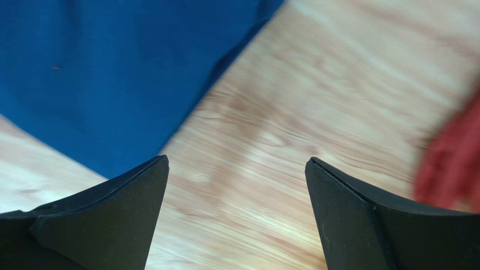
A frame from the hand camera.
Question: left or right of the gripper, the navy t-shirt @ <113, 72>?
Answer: left

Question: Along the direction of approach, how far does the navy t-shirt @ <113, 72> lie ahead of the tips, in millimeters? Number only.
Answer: 94

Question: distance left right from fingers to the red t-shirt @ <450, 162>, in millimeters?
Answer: right 205

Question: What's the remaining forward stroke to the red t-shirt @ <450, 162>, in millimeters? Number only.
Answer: 43

